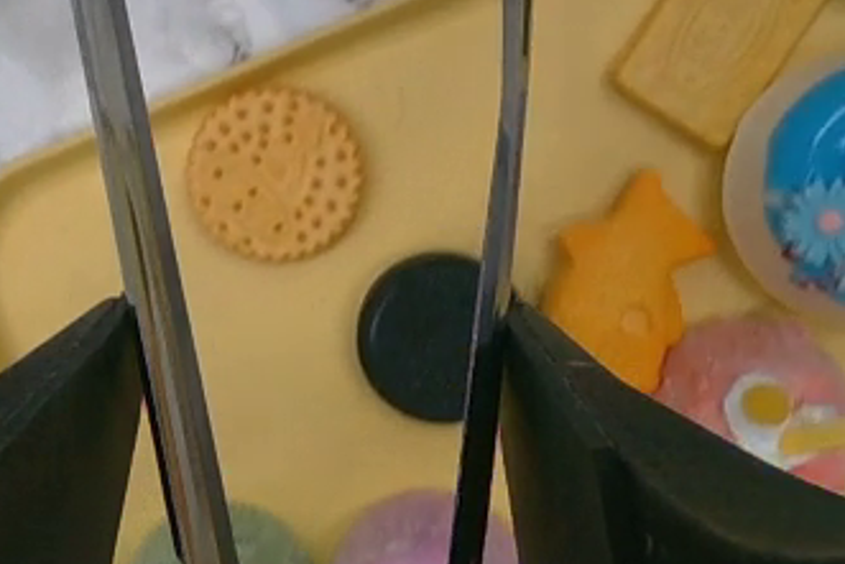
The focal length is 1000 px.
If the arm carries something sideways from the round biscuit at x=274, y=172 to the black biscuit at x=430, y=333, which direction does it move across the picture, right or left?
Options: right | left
right
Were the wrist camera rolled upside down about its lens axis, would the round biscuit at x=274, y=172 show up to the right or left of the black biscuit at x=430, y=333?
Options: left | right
right
